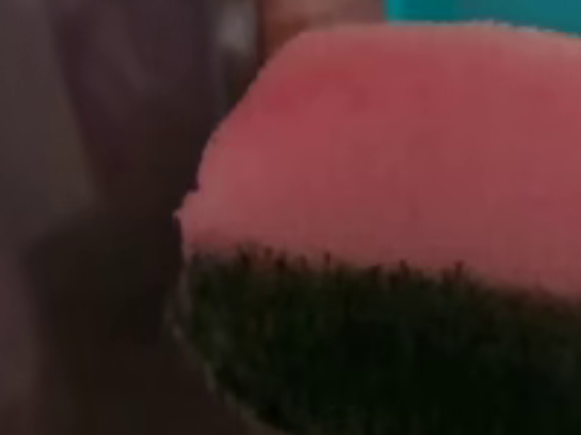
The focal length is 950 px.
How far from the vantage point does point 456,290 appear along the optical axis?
60mm

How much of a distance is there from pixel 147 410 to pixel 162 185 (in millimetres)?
70

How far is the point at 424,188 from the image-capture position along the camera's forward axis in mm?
63

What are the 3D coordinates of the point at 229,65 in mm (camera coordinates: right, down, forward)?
(-14, -39, 255)

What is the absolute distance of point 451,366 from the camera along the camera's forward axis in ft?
0.206

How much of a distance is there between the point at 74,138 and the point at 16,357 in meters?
0.072

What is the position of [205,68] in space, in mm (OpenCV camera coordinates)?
(-20, -39, 259)

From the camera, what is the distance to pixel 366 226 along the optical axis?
2.46 inches

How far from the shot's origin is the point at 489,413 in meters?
0.064

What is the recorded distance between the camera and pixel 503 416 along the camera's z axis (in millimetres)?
64

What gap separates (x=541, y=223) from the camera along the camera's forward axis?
60 millimetres

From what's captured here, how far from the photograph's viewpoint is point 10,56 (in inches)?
10.90

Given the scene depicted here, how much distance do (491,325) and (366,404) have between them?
0.44 inches

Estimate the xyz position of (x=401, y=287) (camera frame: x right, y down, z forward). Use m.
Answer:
(0.007, 0.004, 0.061)

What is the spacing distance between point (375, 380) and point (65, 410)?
0.836ft

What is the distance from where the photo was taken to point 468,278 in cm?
6.0
